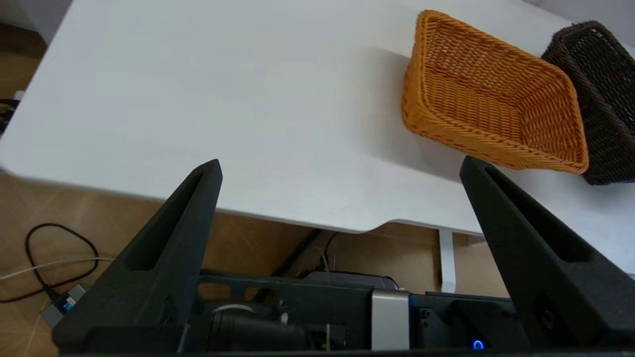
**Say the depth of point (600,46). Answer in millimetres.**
Roughly 626 millimetres

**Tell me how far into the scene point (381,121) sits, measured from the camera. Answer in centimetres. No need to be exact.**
Roughly 48 centimetres

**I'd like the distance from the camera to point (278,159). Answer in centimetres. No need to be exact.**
Roughly 40 centimetres

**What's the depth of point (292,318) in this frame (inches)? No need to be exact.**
Roughly 14 inches

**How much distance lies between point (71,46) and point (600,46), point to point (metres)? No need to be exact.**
Roughly 0.88 metres

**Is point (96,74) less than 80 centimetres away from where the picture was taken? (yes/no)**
Yes

